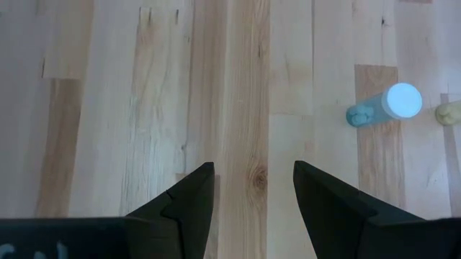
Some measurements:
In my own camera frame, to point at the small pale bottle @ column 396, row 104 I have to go up.
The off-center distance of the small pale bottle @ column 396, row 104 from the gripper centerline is 0.11 meters to the right.
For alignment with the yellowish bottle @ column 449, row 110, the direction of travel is right.
